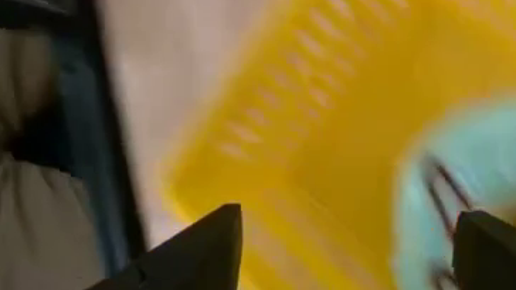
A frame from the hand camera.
(1) What's the forward offset of the basket @ [323, 106] from the fingertips along the tool axis?
Solution: The basket @ [323, 106]: 6.8cm.
(2) Which way is the basket @ [323, 106] from the fingertips, left or right, and how far?
Solution: Approximately 0.5cm left.
(3) In the eye-in-hand camera, how far vertically is the basket @ [323, 106] from the gripper's approach line?
Solution: I'd say 1.0cm up.
